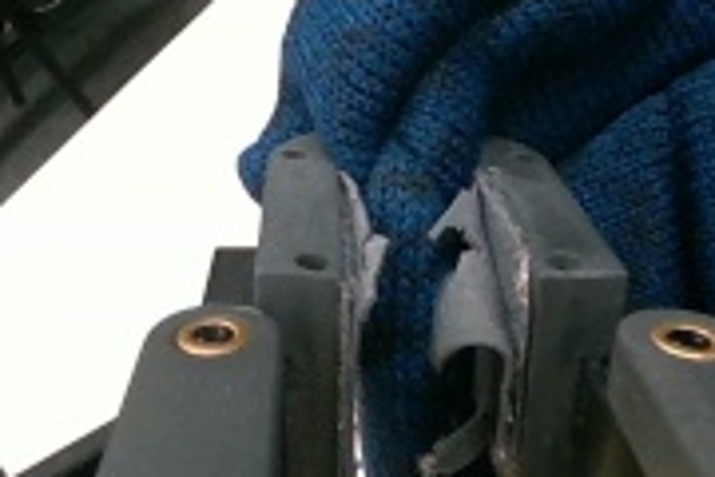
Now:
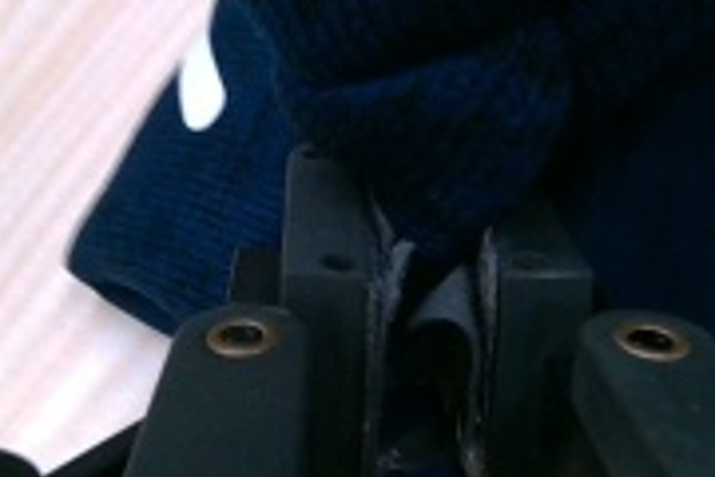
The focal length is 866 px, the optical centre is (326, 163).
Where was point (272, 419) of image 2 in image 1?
on the gripper
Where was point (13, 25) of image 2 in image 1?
hidden
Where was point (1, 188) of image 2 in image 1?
out of view
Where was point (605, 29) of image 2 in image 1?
on the gripper
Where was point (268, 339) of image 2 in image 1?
on the gripper
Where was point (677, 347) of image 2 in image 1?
on the gripper
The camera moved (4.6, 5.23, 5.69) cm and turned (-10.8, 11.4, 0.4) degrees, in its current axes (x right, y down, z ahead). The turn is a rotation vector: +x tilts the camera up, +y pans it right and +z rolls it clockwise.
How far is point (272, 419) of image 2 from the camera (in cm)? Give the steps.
Match in image 1: it moves with the camera, so can't triangulate
Estimated depth ≈ 6.3 cm
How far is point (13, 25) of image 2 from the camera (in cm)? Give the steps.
Match in image 1: hidden, so can't triangulate
Estimated depth ≈ 22.9 cm
